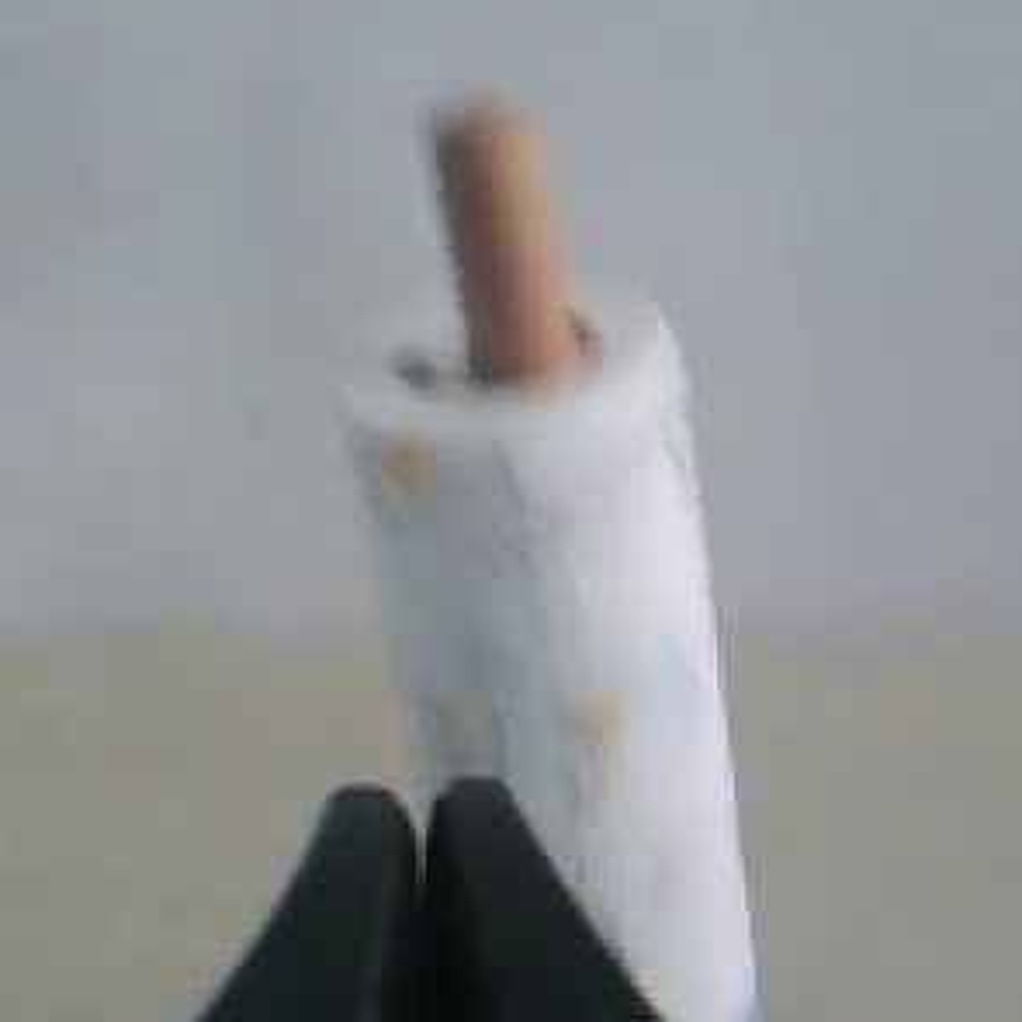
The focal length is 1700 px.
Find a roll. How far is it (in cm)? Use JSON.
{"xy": [531, 514], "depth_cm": 37.7}
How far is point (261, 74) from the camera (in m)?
0.732
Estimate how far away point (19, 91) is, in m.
0.765
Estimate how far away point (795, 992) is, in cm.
58.4
